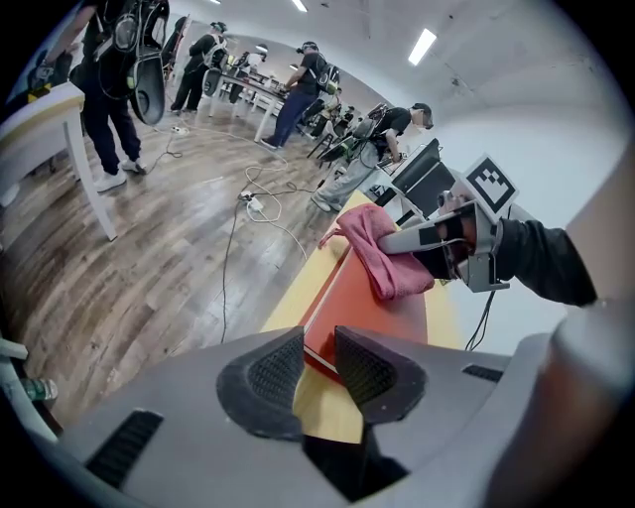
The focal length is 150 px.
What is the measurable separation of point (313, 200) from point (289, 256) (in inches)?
36.06

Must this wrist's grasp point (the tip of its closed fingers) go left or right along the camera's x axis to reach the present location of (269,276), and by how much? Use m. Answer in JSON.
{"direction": "left", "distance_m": 0.319}

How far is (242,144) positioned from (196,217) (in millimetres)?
1473

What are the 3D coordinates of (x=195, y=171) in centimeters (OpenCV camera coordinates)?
(-106.7, -70.0, 100.8)

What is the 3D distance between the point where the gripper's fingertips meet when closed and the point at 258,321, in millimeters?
799

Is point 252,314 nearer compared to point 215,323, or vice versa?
point 215,323

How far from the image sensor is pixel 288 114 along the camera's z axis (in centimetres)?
158.9

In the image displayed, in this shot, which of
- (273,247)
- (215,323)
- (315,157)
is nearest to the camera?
(215,323)

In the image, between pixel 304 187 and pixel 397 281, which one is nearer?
pixel 397 281

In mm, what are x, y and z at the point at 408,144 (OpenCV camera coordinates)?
(2422, -2848, 3139)

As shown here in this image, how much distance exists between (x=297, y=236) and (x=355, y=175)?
0.88m

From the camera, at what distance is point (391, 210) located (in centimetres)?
270.0

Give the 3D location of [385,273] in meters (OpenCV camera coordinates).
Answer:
(0.081, 0.027, 0.170)

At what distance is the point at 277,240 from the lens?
112.5 centimetres

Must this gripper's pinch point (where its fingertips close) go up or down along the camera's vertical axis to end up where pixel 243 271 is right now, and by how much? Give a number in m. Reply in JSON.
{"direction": "down", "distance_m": 0.073}

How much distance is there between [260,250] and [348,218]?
90.7 cm

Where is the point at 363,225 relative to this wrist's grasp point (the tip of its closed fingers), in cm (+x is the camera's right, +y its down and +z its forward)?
(5.4, -8.7, 8.6)

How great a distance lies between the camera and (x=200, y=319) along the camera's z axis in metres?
0.59

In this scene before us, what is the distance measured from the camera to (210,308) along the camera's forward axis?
64.5cm

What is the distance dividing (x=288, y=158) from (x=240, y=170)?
1.03m

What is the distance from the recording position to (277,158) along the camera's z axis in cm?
191.3

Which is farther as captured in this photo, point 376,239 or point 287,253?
point 287,253

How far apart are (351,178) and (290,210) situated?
0.72m

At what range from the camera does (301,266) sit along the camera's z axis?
44.07 inches

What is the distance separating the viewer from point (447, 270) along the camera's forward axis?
18.2 centimetres

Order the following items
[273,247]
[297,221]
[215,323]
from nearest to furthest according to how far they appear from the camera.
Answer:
[215,323] < [273,247] < [297,221]

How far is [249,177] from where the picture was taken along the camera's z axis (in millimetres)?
1350
